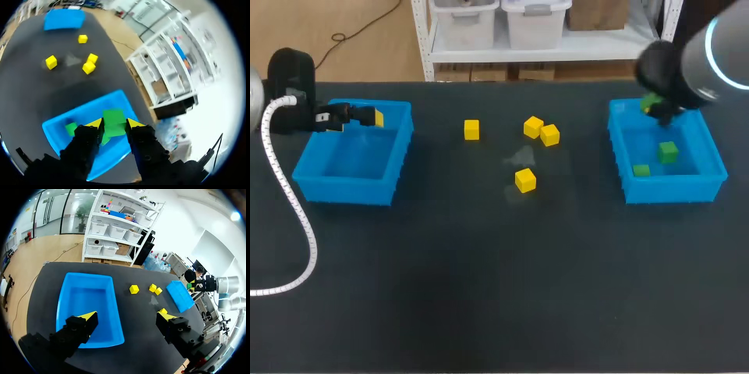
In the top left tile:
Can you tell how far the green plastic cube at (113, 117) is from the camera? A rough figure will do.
Approximately 4 in.
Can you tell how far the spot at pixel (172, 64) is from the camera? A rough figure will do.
Approximately 39 in.
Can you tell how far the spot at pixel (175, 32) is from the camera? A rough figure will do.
Approximately 40 in.
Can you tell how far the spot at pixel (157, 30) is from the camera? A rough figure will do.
Approximately 82 in.
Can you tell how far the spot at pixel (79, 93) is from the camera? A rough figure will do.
Approximately 9 in.
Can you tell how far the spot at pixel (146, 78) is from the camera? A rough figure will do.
Approximately 57 in.
